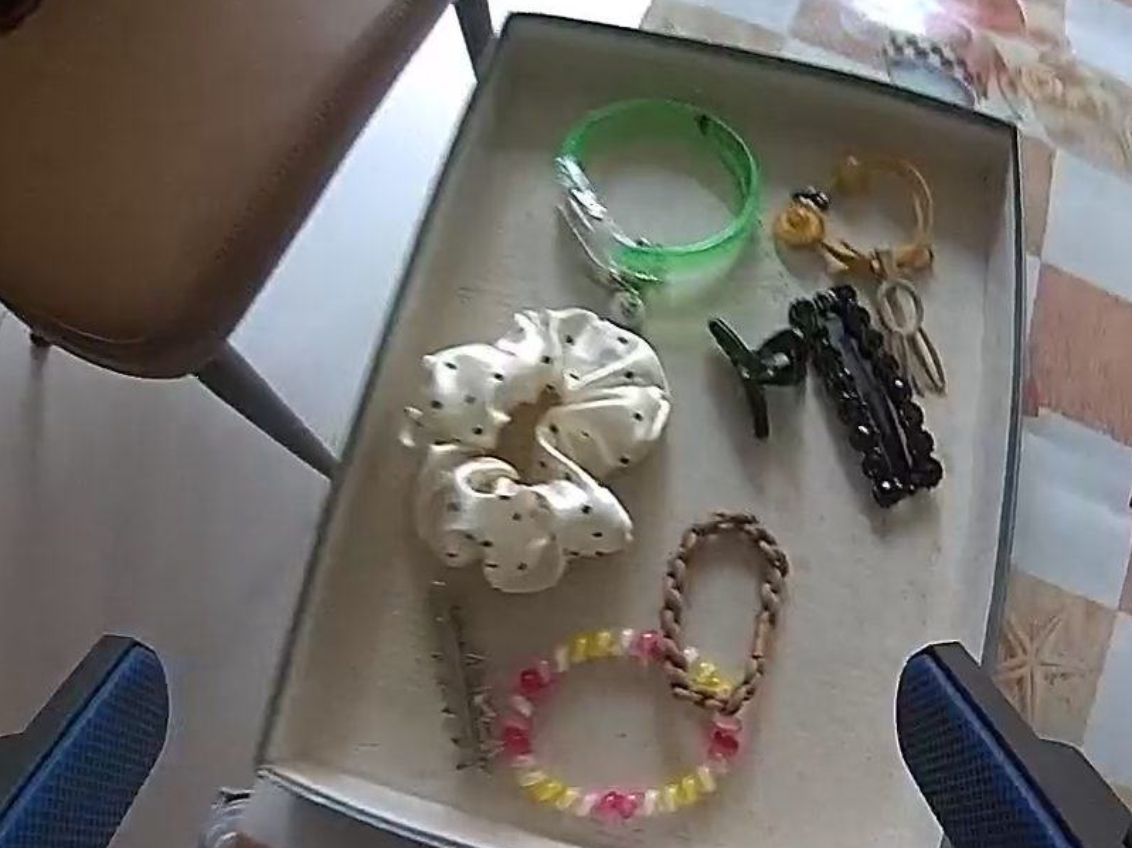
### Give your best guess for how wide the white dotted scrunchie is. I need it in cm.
6.8

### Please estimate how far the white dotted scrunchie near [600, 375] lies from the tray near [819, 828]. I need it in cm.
16.7

